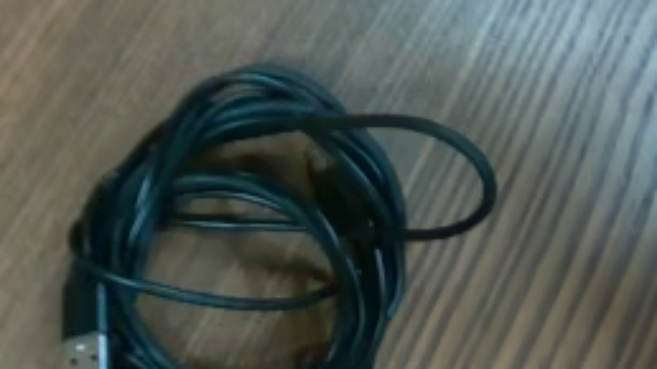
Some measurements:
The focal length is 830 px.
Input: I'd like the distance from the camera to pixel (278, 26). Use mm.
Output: ~276 millimeters
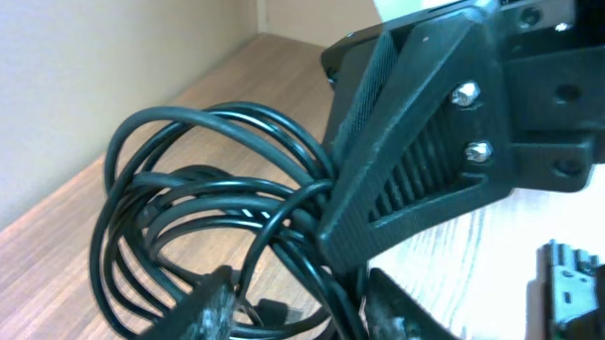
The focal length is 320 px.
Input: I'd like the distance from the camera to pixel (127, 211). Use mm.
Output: ~118 millimeters
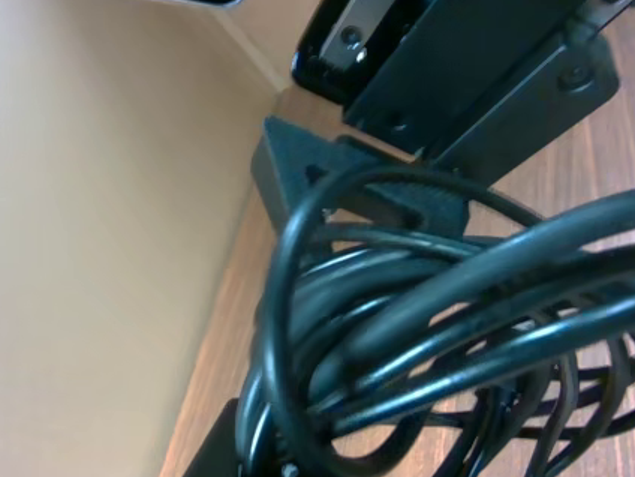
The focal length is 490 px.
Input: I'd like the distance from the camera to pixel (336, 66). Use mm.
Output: ~139 millimeters
